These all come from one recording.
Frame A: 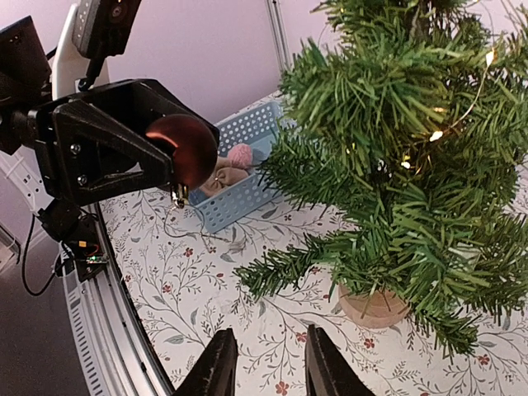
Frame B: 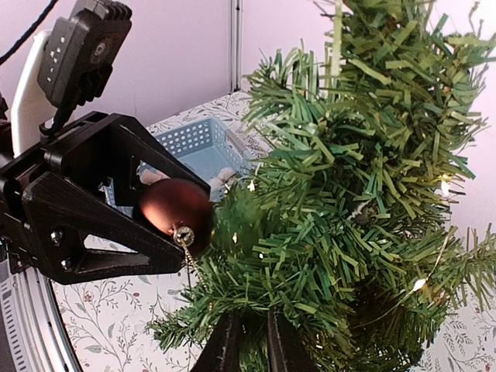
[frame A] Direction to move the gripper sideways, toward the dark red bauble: left.
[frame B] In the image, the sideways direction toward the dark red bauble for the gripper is left.
